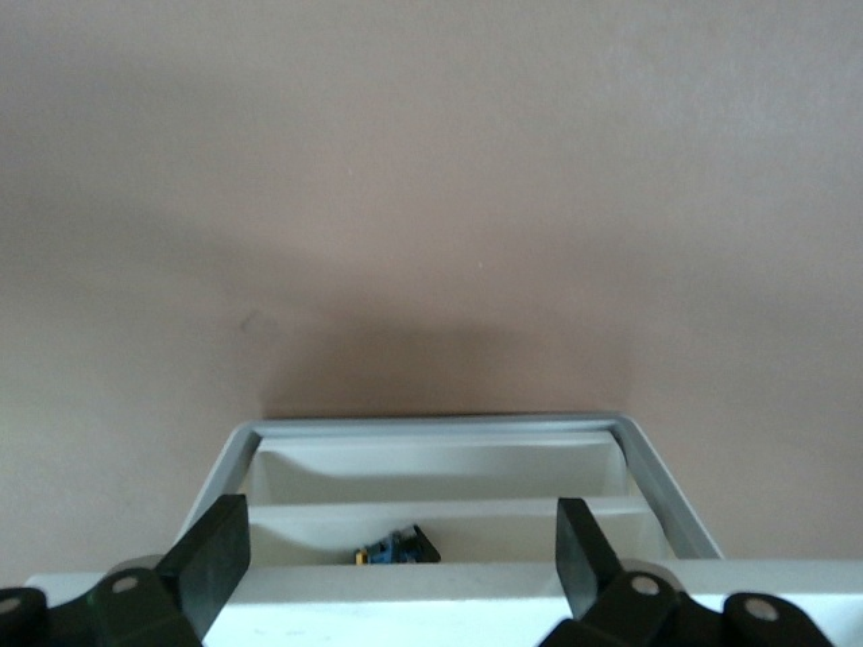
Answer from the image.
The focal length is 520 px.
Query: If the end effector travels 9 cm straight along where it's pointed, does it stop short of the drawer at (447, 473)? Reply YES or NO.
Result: YES
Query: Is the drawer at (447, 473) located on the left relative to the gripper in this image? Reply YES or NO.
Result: NO
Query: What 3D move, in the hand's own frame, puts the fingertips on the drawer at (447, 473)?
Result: right by 1.8 cm, then down by 5.9 cm, then forward by 20.5 cm
